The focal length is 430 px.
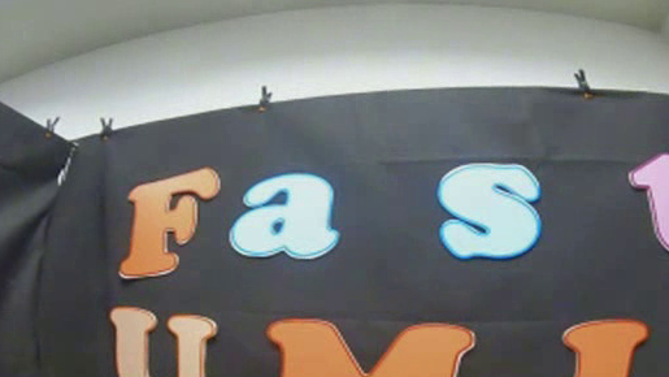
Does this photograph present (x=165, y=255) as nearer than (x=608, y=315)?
No

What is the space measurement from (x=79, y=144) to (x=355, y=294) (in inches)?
41.12

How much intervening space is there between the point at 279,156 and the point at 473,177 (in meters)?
0.414

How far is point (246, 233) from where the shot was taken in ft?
2.812

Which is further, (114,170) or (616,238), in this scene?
(114,170)

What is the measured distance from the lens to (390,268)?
2.430 ft

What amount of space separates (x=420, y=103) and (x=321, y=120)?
22.2 centimetres

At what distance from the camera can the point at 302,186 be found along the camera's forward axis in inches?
34.47

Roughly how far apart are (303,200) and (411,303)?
0.321 meters

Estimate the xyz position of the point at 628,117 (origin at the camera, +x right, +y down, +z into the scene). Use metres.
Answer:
(0.636, -0.209, 0.767)

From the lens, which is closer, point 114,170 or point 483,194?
point 483,194

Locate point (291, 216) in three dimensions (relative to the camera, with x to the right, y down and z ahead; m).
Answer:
(-0.086, 0.063, 0.849)

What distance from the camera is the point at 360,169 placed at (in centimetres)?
86.0

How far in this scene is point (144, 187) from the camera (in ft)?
3.311

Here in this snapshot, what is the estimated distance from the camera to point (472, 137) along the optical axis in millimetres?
832

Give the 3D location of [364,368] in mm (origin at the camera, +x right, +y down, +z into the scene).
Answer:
(51, 347, 660)

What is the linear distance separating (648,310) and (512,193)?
1.178 ft

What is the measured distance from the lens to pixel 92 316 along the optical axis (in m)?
0.888

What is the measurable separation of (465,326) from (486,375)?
0.331 feet

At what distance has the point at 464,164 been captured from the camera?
0.804 m

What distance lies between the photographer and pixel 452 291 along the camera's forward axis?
689 mm
